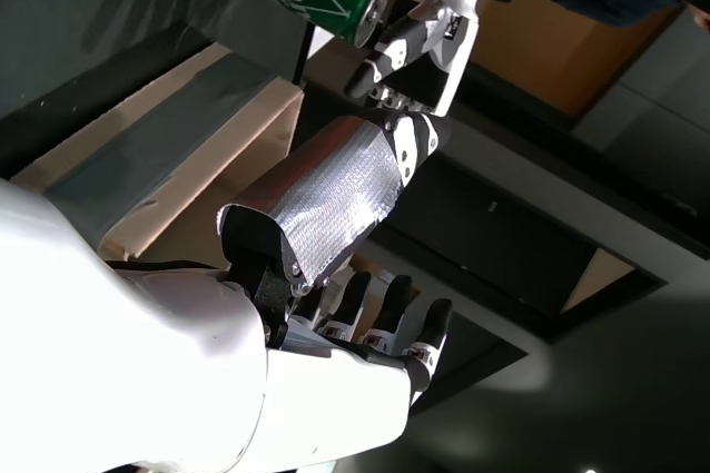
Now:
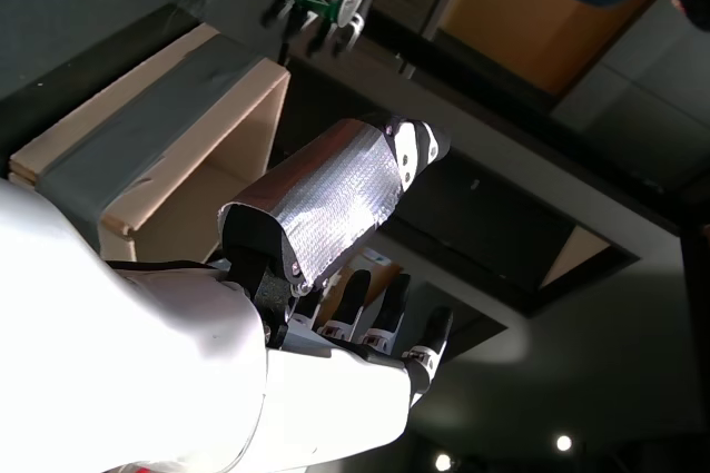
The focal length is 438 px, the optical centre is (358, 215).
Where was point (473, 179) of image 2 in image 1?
[491, 202]
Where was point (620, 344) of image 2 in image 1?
[648, 373]
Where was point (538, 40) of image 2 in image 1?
[554, 61]
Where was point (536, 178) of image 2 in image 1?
[556, 200]
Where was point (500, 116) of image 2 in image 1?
[520, 136]
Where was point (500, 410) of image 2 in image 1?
[521, 440]
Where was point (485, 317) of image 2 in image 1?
[504, 342]
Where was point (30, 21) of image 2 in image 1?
[32, 37]
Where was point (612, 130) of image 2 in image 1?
[633, 151]
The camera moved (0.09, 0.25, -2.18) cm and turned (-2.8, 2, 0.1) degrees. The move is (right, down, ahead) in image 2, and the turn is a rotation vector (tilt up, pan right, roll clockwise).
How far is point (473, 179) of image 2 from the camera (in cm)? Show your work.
In image 1: (491, 202)
Lens distortion: small
Corrected for the turn = (491, 202) rotated by (2.8, -2, -0.1) degrees = (475, 181)
Parallax in x = 475 - 473 = 2 px, too small to triangulate
Depth by eye: about 263.3 cm
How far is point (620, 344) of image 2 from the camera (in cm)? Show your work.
In image 1: (648, 373)
Lens distortion: small
Corrected for the turn = (648, 373) rotated by (2.8, -2, -0.1) degrees = (622, 346)
Parallax in x = 622 - 620 = 2 px, too small to triangulate
Depth by eye: about 257.2 cm
